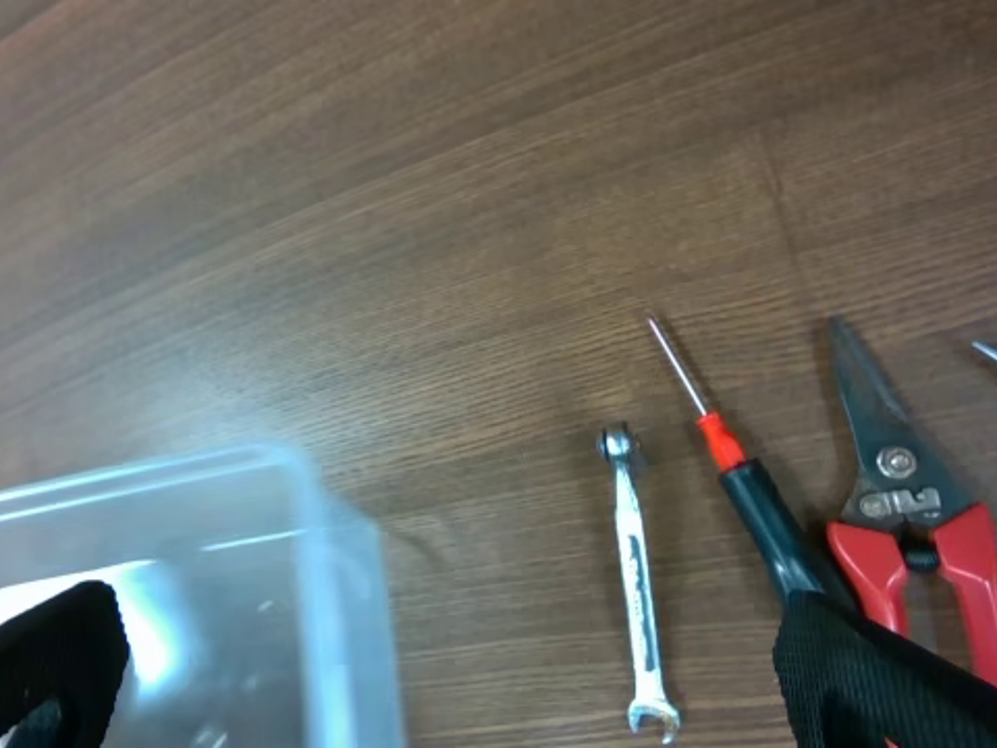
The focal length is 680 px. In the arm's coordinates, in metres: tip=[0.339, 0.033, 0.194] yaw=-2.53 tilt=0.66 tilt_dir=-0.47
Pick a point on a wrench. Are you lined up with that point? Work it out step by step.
Wrench: at (617, 445)
Going straight down, the gripper lands at: (613, 524)
Offset right in the image ≈ 0.004 m
Offset up in the image ≈ 0.030 m
Image right, in the arm's axes = (cos(yaw), sin(yaw)) = (cos(-2.53), sin(-2.53)) = (-0.819, -0.574)
Image up, in the arm's axes = (-sin(yaw), cos(yaw)) = (0.574, -0.819)
Move = offset right × image right + offset up × image up = 0.004 × (-0.819, -0.574) + 0.030 × (0.574, -0.819) = (0.014, -0.027) m
Goal = tip + move = (0.339, 0.033) + (0.014, -0.027) = (0.353, 0.006) m
Length of the move = √(0.014² + (-0.027)²) = 0.030 m
Lined up (within 0.02 m)? 0.030 ≥ 0.02, so no
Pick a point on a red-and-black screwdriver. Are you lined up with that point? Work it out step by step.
Red-and-black screwdriver: at (798, 568)
Going straight down, the gripper lands at: (613, 524)
Offset right in the image ≈ 0.067 m
Offset up in the image ≈ -0.015 m
Image right, in the arm's axes = (cos(yaw), sin(yaw)) = (cos(-2.53), sin(-2.53)) = (-0.819, -0.574)
Image up, in the arm's axes = (-sin(yaw), cos(yaw)) = (0.574, -0.819)
Move = offset right × image right + offset up × image up = 0.067 × (-0.819, -0.574) + (-0.015) × (0.574, -0.819) = (-0.063, -0.026) m
Goal = tip + move = (0.339, 0.033) + (-0.063, -0.026) = (0.276, 0.007) m
Length of the move = √((-0.063)² + (-0.026)²) = 0.068 m
Lined up (within 0.02 m)? 0.068 ≥ 0.02, so no
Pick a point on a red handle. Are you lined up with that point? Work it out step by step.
Red handle: at (975, 572)
Going straight down, the gripper lands at: (613, 524)
Offset right in the image ≈ 0.122 m
Offset up in the image ≈ -0.014 m
Image right, in the arm's axes = (cos(yaw), sin(yaw)) = (cos(-2.53), sin(-2.53)) = (-0.819, -0.574)
Image up, in the arm's axes = (-sin(yaw), cos(yaw)) = (0.574, -0.819)
Move = offset right × image right + offset up × image up = 0.122 × (-0.819, -0.574) + (-0.014) × (0.574, -0.819) = (-0.108, -0.059) m
Goal = tip + move = (0.339, 0.033) + (-0.108, -0.059) = (0.231, -0.026) m
Length of the move = √((-0.108)² + (-0.059)²) = 0.123 m
Lined up (within 0.02 m)? 0.123 ≥ 0.02, so no
